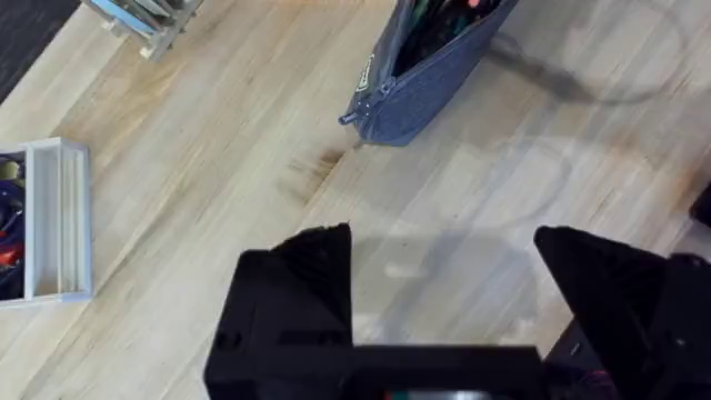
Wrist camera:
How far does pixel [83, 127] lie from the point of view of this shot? 49.9 centimeters
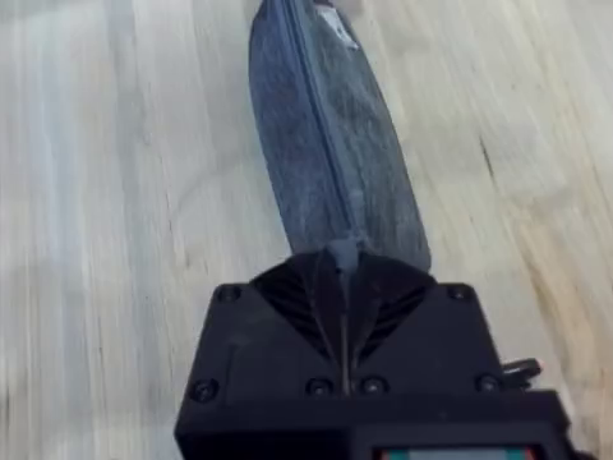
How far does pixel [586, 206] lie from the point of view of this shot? 28.9 centimeters
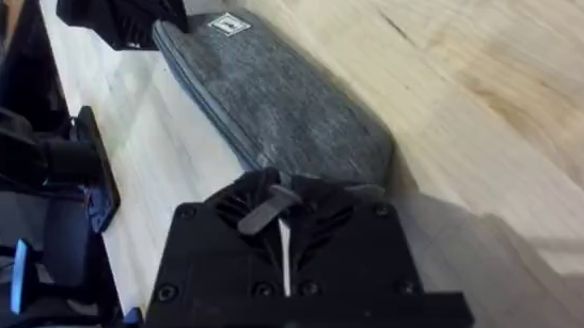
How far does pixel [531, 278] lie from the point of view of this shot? 20.1 centimeters
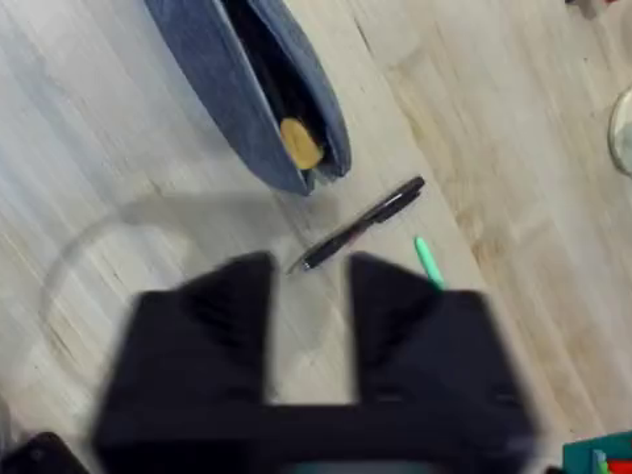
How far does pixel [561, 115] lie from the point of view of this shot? 46.5 centimeters
